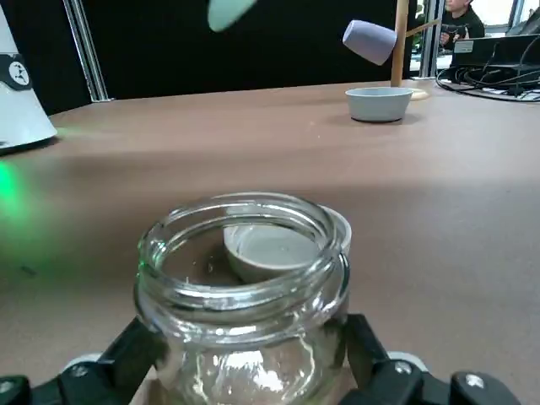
(1) Estimate the distance between the fingertips and the jar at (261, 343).
Solution: The gap between the jaw tips and the jar is about 42 millimetres.
